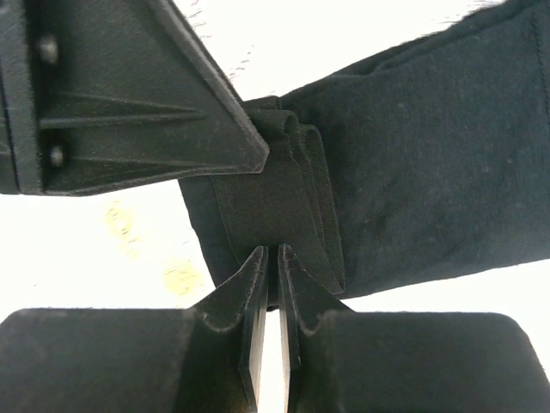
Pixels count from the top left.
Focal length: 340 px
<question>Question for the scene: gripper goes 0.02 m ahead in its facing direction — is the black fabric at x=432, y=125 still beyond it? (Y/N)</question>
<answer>Y</answer>
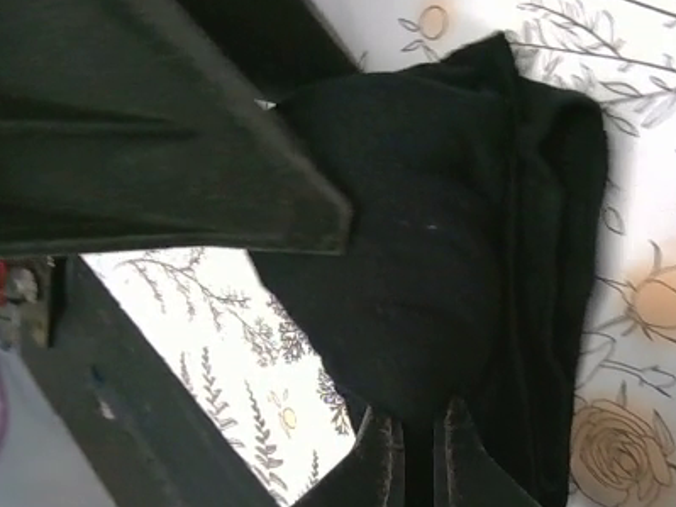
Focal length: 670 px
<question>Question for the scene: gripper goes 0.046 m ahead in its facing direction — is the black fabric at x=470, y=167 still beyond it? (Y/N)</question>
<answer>N</answer>
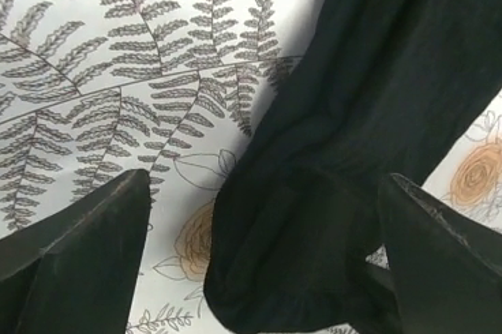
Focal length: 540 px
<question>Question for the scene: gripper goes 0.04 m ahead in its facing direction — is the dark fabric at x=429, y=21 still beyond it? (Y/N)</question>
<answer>Y</answer>
